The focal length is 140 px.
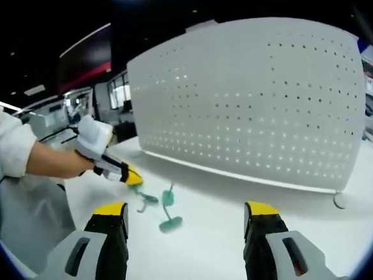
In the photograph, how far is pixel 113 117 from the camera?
13.837 feet

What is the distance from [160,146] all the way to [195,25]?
3.17m

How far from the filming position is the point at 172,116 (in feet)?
1.26

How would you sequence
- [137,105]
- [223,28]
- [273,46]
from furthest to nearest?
[137,105], [223,28], [273,46]

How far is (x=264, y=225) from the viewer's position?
0.202ft

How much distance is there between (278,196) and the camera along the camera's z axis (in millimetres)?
231

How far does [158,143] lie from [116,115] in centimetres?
452.3

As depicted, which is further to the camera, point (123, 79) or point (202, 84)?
point (123, 79)

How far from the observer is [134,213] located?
0.789 feet

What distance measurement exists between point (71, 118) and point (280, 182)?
5.05 meters

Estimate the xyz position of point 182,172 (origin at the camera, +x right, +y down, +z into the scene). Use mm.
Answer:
(-12, 93, 380)

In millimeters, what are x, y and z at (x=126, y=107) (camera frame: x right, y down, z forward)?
(-1317, -729, 2765)

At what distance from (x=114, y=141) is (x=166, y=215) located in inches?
134.31

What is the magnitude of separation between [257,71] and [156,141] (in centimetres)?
37.7

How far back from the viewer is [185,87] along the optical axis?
324 mm

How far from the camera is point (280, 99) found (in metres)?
0.21

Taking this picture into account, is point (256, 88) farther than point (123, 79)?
No

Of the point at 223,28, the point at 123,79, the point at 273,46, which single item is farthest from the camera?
the point at 123,79

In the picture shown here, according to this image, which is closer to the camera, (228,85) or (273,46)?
(273,46)

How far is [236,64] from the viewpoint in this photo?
23.4 cm

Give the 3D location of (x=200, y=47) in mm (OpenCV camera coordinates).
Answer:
(34, -214, 261)

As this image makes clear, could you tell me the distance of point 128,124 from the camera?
2569 millimetres

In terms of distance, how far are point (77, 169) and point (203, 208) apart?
0.27 meters
